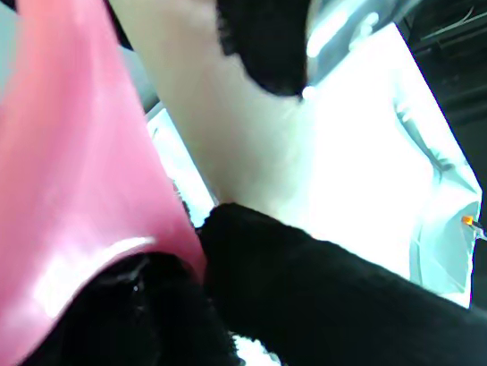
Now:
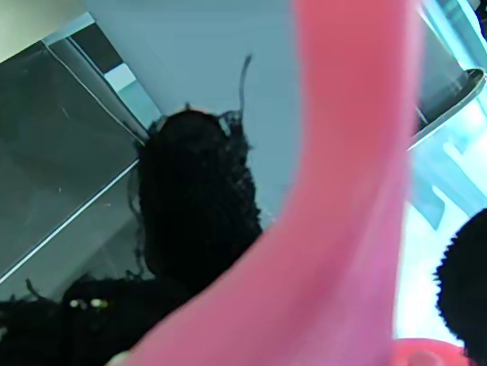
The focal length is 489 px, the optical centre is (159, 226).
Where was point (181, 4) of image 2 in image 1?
out of view
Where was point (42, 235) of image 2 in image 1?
out of view
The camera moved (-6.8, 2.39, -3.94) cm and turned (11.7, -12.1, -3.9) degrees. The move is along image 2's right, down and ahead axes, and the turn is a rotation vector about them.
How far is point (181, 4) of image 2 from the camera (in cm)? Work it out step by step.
Match in image 1: out of view, so can't triangulate
Depth by eye: about 31.3 cm
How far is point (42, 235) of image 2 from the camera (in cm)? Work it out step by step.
Match in image 1: out of view, so can't triangulate
Depth by eye: about 48.0 cm
